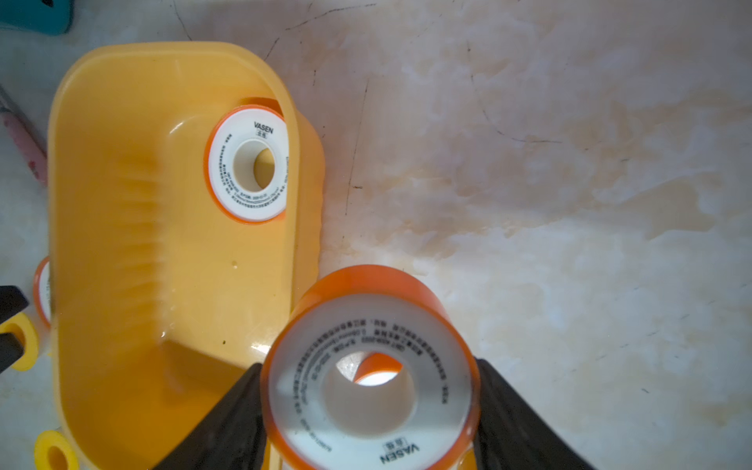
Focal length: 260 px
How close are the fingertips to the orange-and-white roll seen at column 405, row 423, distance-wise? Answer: 23 mm
